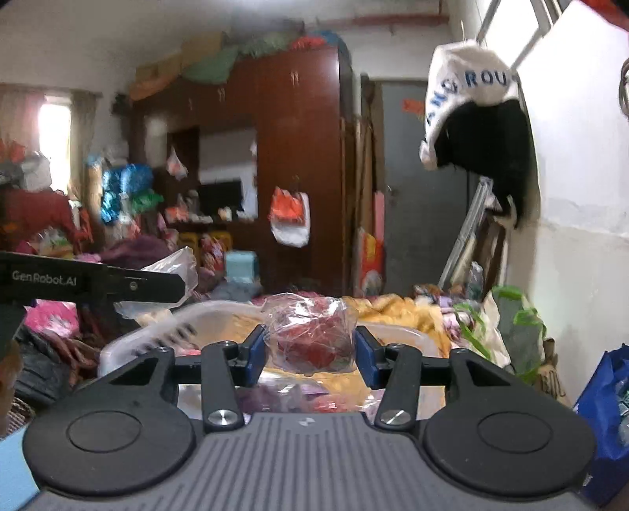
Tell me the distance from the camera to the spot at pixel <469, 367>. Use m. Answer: 0.08 meters
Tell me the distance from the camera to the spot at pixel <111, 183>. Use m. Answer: 2.68 meters
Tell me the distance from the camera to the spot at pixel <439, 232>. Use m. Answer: 2.42 meters
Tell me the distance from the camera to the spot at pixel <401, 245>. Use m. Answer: 2.55 meters
